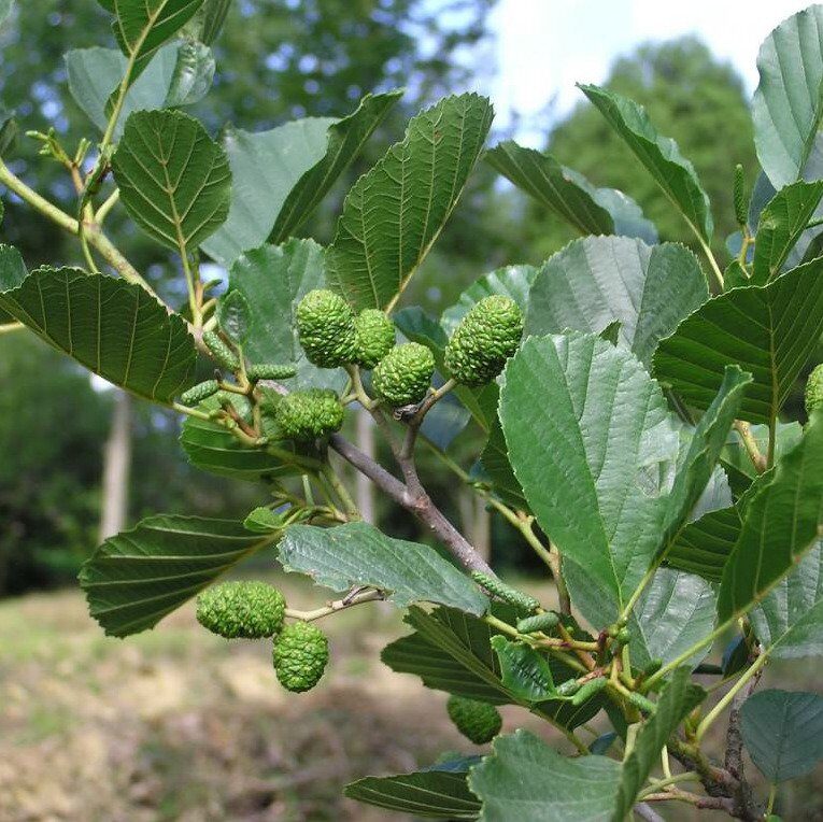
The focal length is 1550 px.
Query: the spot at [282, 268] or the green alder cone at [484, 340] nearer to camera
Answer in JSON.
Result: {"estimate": "green alder cone at [484, 340]"}
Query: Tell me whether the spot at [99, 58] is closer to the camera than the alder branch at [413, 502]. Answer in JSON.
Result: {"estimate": false}
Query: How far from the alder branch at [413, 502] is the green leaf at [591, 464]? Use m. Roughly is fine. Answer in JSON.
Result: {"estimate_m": 0.05}
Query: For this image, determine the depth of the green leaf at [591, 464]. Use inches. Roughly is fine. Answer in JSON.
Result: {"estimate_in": 13}
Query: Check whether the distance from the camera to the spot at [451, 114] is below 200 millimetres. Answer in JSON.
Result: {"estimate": false}
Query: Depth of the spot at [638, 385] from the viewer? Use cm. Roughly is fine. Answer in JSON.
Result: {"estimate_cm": 34}
